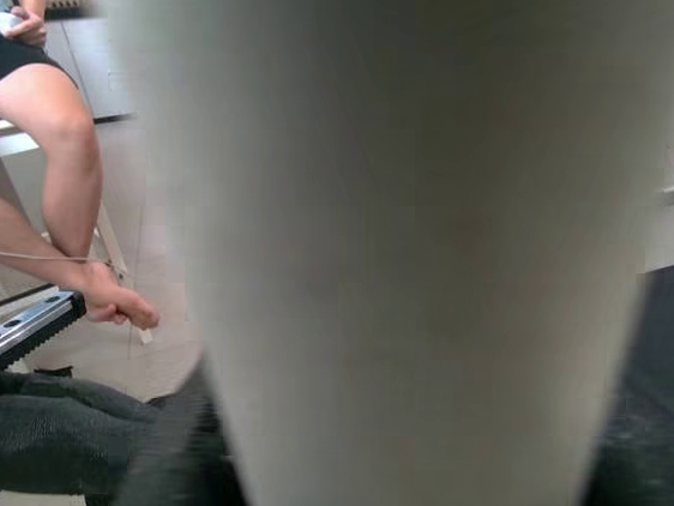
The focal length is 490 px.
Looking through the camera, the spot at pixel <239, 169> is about 2 inches away.
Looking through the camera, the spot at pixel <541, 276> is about 2 inches away.
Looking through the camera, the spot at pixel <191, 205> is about 2 inches away.
